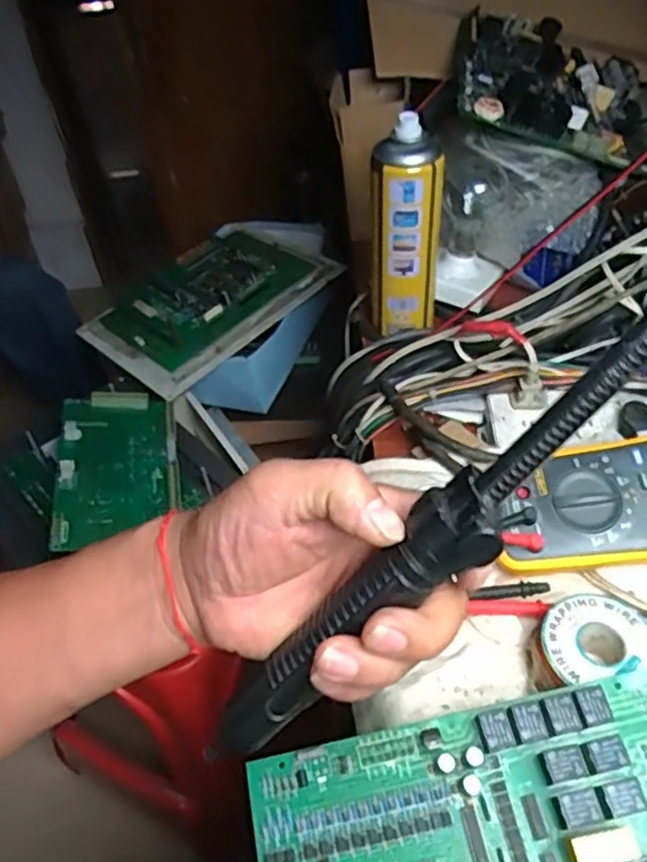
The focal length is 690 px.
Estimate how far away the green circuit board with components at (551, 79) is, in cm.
75.4
